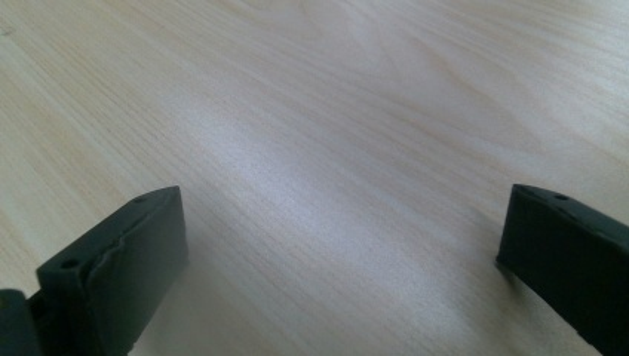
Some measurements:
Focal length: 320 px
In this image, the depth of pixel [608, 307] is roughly 6 cm.
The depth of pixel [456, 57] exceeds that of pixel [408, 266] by 4 cm.
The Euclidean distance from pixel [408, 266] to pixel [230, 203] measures 6 cm.
